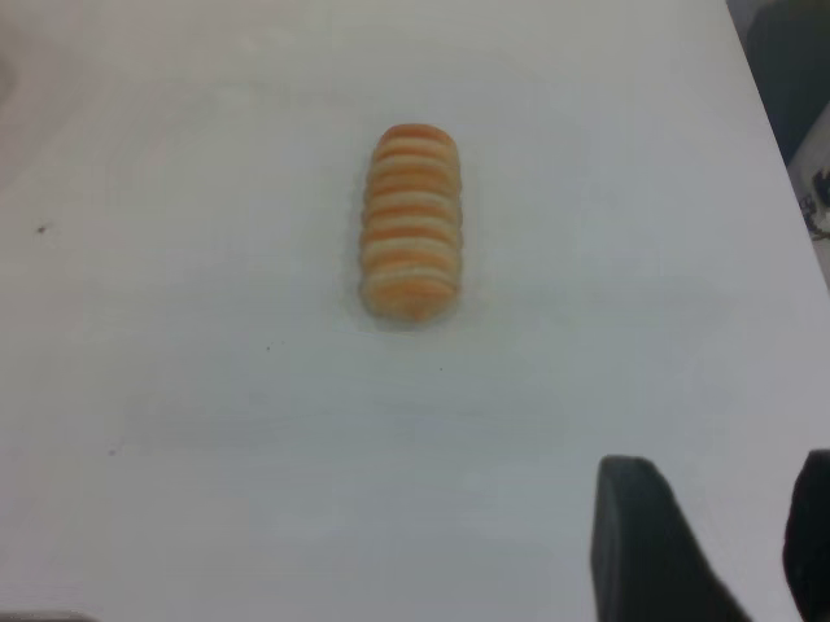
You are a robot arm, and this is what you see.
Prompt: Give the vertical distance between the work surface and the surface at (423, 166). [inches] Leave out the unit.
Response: 1.6

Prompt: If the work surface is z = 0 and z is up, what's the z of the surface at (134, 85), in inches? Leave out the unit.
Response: 0.0

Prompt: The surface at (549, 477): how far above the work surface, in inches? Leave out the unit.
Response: 0.0

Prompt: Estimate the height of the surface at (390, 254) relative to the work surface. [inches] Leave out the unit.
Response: 1.5

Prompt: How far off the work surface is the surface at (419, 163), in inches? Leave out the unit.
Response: 1.6

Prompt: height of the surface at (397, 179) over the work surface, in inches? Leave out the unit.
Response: 1.5

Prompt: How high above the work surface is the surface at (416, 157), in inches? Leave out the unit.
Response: 1.6

